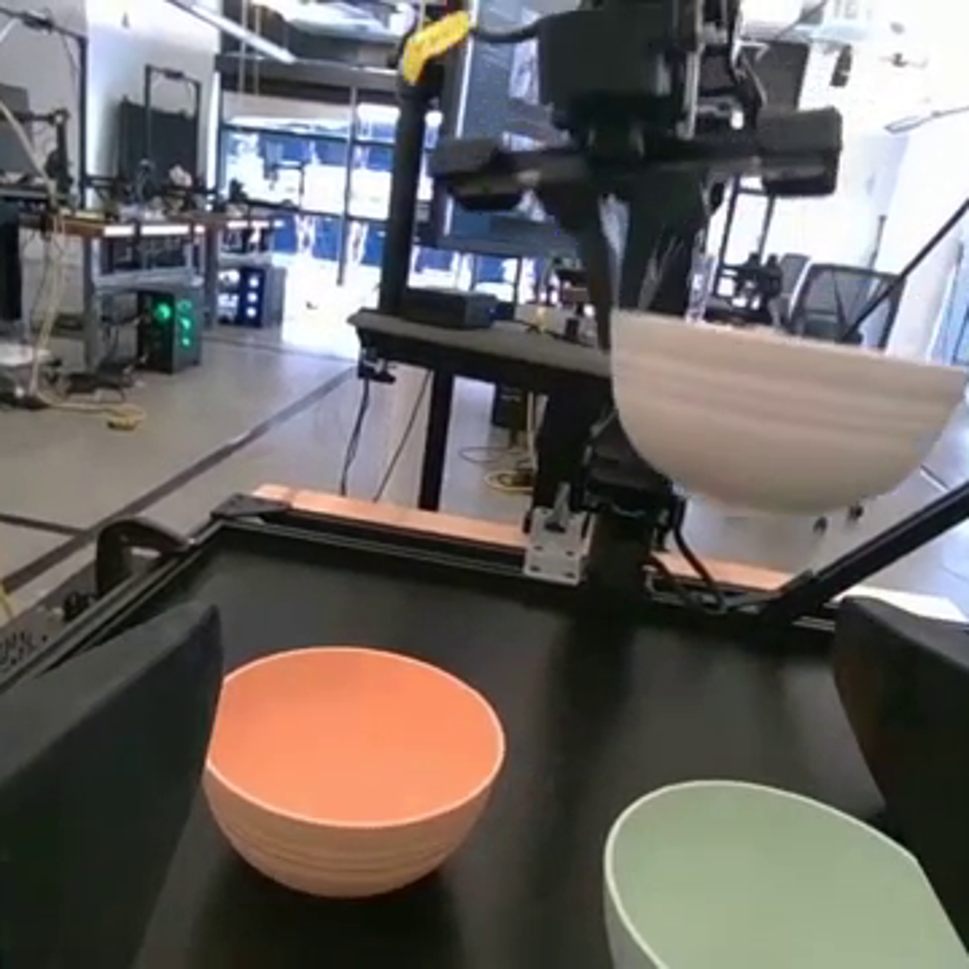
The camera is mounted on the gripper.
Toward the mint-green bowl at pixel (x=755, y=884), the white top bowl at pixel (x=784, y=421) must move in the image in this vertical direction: down.
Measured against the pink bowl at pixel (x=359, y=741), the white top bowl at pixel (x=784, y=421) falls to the right in the image.
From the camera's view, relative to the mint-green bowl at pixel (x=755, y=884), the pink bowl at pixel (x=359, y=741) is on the left.
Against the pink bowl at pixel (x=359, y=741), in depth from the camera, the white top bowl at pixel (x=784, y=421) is closer.
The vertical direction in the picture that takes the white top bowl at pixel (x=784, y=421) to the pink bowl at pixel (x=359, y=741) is down.
